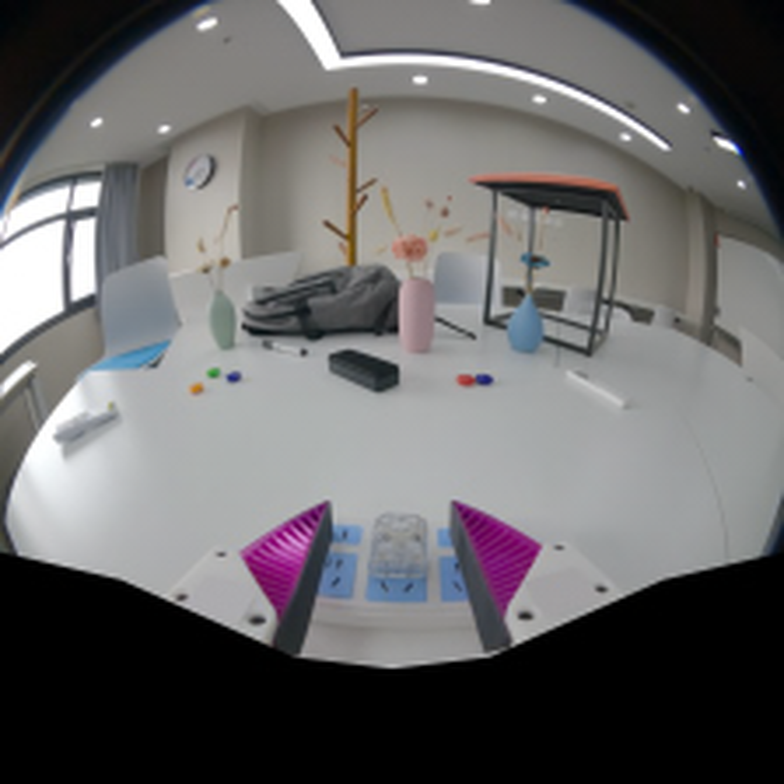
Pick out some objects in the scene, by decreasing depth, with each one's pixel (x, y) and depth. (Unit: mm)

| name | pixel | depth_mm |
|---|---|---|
| wall clock | [197, 173] | 1788 |
| wooden coat rack | [355, 194] | 1127 |
| gray backpack | [344, 299] | 731 |
| green vase | [222, 320] | 666 |
| blue vase | [526, 323] | 632 |
| pink vase | [414, 295] | 599 |
| black case | [369, 372] | 476 |
| clear plastic box | [397, 540] | 152 |
| white power strip | [358, 610] | 148 |

